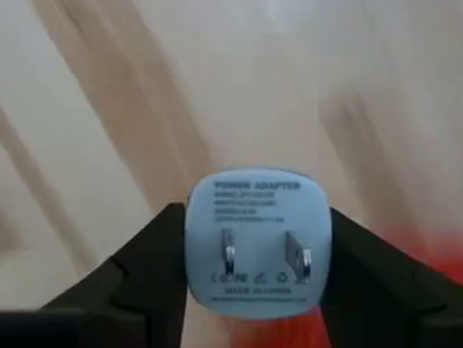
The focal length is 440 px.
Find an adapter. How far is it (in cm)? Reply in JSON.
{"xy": [258, 226], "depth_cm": 8.4}
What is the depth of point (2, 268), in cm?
20.2
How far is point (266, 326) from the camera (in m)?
0.214
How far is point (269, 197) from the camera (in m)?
0.084
